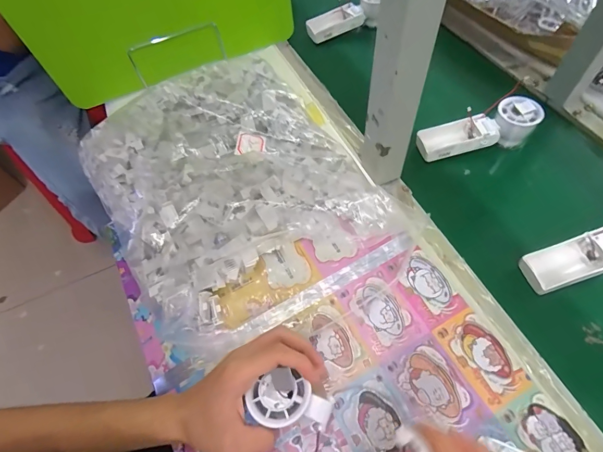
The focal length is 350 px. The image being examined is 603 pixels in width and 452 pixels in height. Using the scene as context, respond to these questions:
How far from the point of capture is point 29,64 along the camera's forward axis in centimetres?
86.4

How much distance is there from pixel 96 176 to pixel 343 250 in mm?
337

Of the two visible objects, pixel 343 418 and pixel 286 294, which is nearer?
pixel 343 418

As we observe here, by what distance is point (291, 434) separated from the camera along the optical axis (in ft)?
1.118

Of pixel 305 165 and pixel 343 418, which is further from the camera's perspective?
pixel 305 165

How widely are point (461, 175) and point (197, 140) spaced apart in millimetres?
423

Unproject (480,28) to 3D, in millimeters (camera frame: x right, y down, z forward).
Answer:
(315, -347, 615)

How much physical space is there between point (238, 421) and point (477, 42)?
0.699 metres

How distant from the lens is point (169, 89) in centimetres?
46.9

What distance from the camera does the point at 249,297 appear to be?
1.357 ft

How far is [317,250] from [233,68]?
11.52 inches

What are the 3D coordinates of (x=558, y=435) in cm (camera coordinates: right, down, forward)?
(23.5, 19.2, 31.9)

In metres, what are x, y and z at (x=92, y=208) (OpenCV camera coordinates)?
(-0.529, -0.046, 0.906)

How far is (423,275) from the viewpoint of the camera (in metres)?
0.407

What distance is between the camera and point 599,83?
1.745 ft

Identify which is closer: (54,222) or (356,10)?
(356,10)

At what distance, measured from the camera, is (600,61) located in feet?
1.601

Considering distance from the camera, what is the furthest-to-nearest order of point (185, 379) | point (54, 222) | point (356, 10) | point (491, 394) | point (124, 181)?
1. point (54, 222)
2. point (356, 10)
3. point (124, 181)
4. point (185, 379)
5. point (491, 394)

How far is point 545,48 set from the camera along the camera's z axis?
0.562 meters

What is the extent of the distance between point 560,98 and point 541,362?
0.417m

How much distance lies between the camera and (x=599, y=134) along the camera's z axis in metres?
0.525

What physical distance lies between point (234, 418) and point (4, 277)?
1.456 metres

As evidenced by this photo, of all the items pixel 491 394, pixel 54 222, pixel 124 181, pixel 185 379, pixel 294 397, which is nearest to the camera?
pixel 294 397
